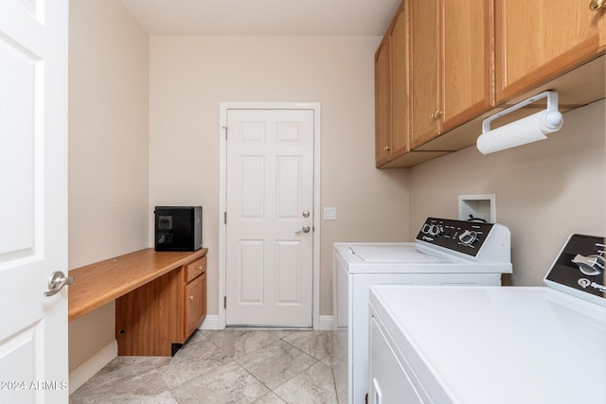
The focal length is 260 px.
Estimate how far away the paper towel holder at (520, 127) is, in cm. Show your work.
Endpoints: (475, 145), (560, 112)
Real span ≈ 27.9 cm
Span in pixels = √((560 − 475)² + (145 − 112)²) = 91 px
Depth = focal length × real span / span in pixels = 260 × 27.9 / 91 = 79.7 cm
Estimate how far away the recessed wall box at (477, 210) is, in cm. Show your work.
Endpoints: (458, 208), (496, 208)
Real span ≈ 22.7 cm
Span in pixels = 496 − 458 = 38 px
Depth = focal length × real span / span in pixels = 260 × 22.7 / 38 = 155.3 cm
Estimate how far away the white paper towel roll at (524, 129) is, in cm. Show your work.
Endpoints: (478, 151), (562, 119)
Real span ≈ 29.0 cm
Span in pixels = √((562 − 478)² + (151 − 119)²) = 90 px
Depth = focal length × real span / span in pixels = 260 × 29.0 / 90 = 83.8 cm
